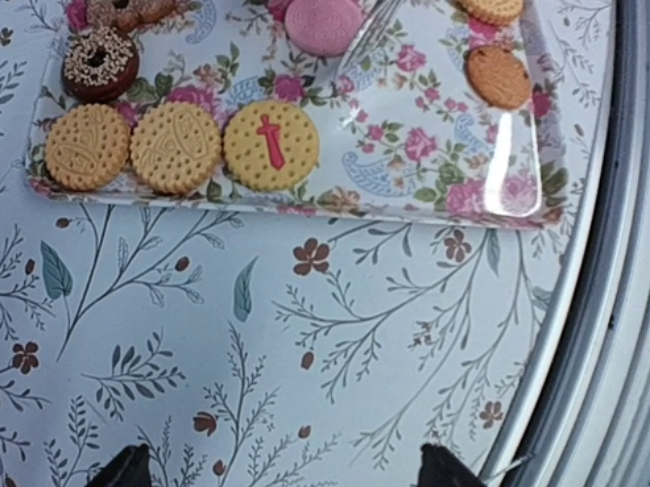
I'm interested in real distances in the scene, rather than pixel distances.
The spot at (230, 79) and the spot at (364, 431) sit about 197 mm from each other.
The depth of the spot at (561, 153) is 231 mm.
Taking depth into account, the spot at (561, 153) and the spot at (247, 144) are 175 mm apart.
Along the camera's viewing axis, the spot at (293, 327) is 216 mm out.
The camera sees the spot at (230, 79) at a depth of 228 mm.
Along the camera's viewing axis, the spot at (220, 407) is 207 mm out.
The distance between the lens and the spot at (100, 115) is 207 mm.
